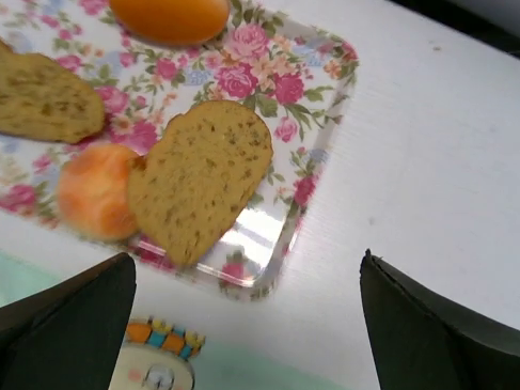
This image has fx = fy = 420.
Taking its longest dimension, the wedge slice @ (201, 174) measures about 0.11 metres.
Looking through the camera, the loaf @ (17, 91) is about 0.27 metres away.
For the wedge slice @ (201, 174), the width is 0.07 metres.
